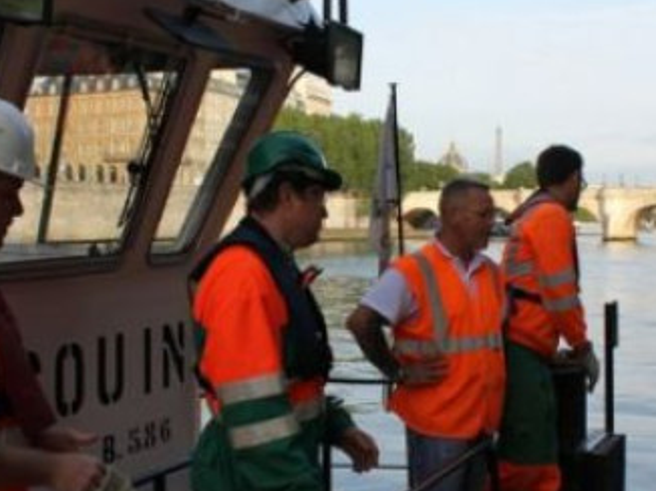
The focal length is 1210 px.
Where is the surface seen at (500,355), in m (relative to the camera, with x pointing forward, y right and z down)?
(4.82, 0.68, 0.44)

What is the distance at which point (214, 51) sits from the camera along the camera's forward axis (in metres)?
4.73

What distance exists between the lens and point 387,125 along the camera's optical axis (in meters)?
7.38

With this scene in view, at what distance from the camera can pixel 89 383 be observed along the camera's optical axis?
193 inches

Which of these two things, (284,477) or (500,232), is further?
(500,232)

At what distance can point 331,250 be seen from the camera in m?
58.1

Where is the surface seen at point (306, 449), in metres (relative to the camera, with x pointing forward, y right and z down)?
(3.54, -0.06, 0.59)

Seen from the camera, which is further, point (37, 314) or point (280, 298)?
point (37, 314)

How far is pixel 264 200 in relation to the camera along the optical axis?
344cm

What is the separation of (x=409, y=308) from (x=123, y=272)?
1260 millimetres

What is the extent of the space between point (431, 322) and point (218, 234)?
151 cm

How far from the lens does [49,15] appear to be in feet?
11.3

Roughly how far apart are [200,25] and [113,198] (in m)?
0.81

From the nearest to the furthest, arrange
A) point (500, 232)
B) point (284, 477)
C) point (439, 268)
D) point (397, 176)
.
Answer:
point (284, 477) → point (439, 268) → point (500, 232) → point (397, 176)

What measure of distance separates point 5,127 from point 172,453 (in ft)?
9.81

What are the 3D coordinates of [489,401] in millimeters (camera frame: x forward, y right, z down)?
(4745, 634, 610)

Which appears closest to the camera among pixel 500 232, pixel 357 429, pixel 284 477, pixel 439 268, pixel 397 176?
pixel 284 477

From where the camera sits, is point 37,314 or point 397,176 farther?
point 397,176

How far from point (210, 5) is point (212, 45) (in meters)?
0.19

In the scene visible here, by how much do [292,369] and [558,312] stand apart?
101 inches

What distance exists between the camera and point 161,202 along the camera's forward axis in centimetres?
529

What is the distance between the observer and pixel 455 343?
468 centimetres

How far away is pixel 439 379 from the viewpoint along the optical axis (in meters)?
4.67
